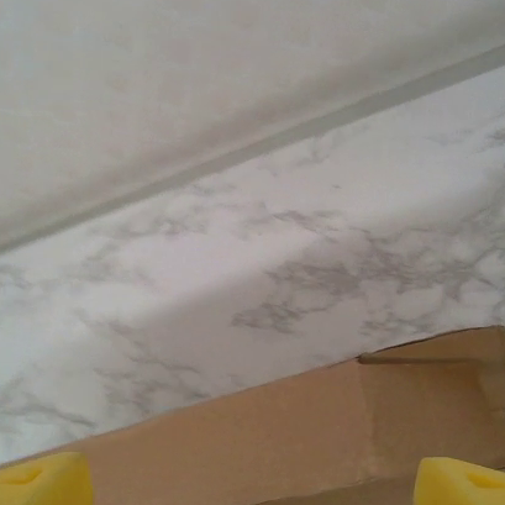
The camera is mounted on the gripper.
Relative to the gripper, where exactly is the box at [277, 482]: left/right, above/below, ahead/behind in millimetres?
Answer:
The end effector reaches the box with its fingertips after moving 9 mm right, 73 mm down and 70 mm forward.
